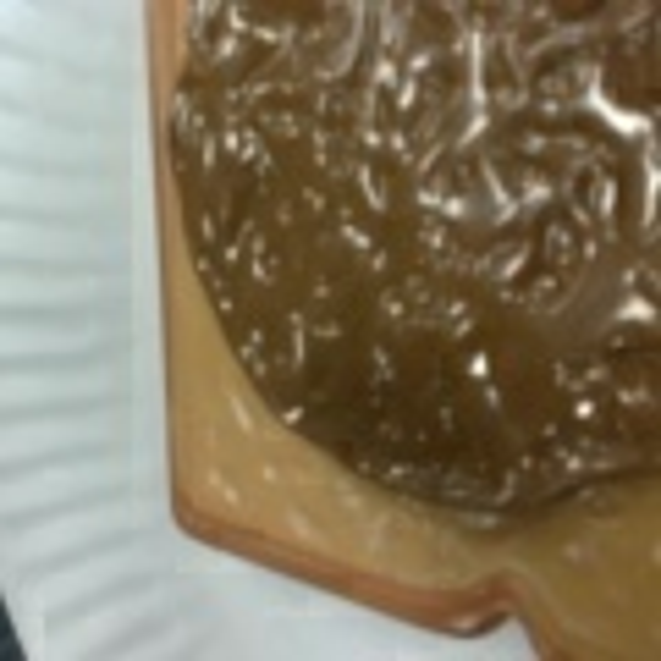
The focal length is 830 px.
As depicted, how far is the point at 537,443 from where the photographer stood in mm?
82

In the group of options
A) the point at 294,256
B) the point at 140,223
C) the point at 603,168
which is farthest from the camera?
the point at 140,223

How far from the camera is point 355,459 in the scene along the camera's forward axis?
9.6 centimetres

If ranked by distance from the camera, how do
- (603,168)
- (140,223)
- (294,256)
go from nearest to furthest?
(603,168) → (294,256) → (140,223)

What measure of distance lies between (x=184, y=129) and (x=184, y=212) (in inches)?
0.40

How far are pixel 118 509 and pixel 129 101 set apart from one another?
0.066 metres

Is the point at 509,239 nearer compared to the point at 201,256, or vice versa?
the point at 509,239

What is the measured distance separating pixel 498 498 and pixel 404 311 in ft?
0.071

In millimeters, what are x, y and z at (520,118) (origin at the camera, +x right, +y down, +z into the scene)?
(16, -23, 80)

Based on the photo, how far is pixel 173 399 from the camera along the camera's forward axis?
0.116 m

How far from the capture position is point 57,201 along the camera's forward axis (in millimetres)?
134

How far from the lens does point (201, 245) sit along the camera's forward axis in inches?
4.19

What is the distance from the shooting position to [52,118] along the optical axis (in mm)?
130

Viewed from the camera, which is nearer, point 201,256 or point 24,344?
point 201,256

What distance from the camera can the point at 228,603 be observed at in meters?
0.135

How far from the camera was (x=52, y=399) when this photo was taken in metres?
0.140

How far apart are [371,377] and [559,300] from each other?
2.3 centimetres

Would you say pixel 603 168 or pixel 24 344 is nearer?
pixel 603 168

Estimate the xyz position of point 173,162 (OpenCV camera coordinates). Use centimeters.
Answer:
(-2.3, -2.5, 10.7)

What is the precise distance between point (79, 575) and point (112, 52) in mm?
84

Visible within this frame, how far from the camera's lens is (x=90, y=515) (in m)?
0.141

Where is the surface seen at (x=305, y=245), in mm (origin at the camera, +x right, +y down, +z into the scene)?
(-6, -13, 96)
